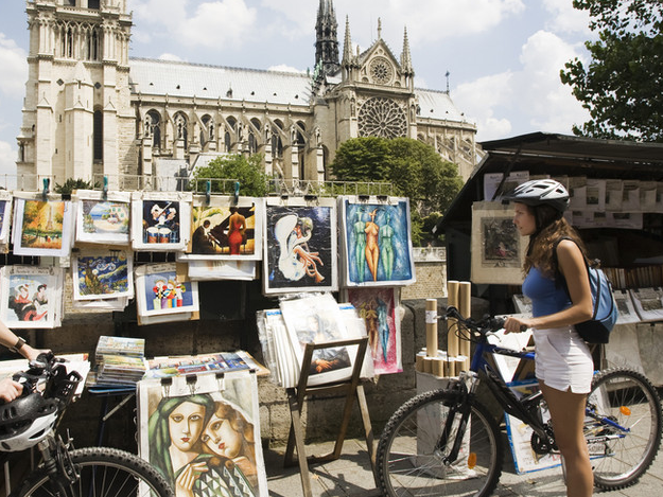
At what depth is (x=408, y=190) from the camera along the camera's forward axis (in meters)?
45.7

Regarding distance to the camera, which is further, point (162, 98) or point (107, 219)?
point (162, 98)

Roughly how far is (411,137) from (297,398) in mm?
55605

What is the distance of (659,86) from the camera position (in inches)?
368

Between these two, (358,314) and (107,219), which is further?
(358,314)

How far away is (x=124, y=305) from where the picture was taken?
332 centimetres

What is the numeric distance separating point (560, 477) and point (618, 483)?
0.33 metres

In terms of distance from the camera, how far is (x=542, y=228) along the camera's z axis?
9.18ft

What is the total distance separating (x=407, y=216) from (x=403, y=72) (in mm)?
58479

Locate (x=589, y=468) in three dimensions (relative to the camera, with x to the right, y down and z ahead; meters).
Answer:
(1.29, 1.12, 2.80)

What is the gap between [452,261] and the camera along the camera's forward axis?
568 centimetres

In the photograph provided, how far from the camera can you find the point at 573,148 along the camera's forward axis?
4650 millimetres

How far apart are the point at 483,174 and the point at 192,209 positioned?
2.84 m

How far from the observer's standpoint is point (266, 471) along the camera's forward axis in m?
3.51

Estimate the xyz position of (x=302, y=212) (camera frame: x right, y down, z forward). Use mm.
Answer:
(-232, -283, 3849)

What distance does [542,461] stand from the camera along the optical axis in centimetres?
369

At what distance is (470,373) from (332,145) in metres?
53.9

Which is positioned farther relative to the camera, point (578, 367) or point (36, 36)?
point (36, 36)

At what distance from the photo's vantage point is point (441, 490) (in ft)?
10.8

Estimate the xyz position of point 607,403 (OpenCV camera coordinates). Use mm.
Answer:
(1899, 1072, 3840)

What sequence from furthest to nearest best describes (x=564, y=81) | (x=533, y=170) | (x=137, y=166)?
(x=137, y=166) → (x=564, y=81) → (x=533, y=170)

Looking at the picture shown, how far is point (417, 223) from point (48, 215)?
3695 centimetres

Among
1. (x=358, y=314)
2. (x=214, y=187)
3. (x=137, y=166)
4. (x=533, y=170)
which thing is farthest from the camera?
(x=137, y=166)
